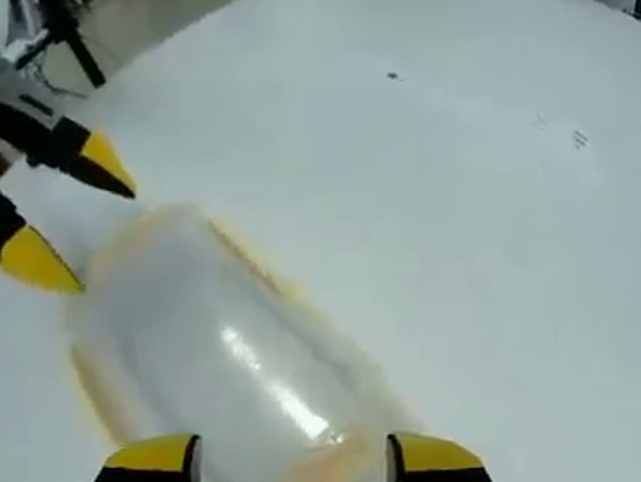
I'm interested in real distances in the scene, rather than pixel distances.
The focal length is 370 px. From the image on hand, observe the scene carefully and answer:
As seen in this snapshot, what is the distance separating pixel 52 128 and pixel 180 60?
421mm

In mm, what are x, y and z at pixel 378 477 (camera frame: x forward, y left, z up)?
(171, -34, -126)

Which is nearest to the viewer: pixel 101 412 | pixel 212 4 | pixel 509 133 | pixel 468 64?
pixel 101 412

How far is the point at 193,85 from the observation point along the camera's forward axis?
455 millimetres

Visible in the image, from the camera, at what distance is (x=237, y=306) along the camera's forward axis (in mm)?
249

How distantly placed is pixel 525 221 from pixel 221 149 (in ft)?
0.92

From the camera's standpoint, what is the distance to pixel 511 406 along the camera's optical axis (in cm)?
17.8

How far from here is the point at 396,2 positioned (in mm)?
519

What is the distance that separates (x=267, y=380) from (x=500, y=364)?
141 millimetres

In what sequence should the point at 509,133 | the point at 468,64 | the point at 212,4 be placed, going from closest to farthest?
the point at 509,133, the point at 468,64, the point at 212,4

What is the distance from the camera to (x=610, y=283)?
205 mm

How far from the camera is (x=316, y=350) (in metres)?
0.22

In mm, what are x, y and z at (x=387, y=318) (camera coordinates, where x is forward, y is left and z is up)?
(225, -42, -47)

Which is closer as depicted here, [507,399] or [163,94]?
[507,399]

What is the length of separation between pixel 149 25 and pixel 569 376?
397.9 cm

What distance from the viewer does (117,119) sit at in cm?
45.6

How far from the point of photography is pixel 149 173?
1.171 ft

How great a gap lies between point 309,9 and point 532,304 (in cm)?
57.3

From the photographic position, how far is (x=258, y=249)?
10.74 inches

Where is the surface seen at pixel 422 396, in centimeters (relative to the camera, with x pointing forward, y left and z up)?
(19.4, -5.9, -8.7)

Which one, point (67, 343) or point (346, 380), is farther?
point (67, 343)

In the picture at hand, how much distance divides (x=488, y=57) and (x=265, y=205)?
32.6cm

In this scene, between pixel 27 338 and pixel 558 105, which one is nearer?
pixel 27 338
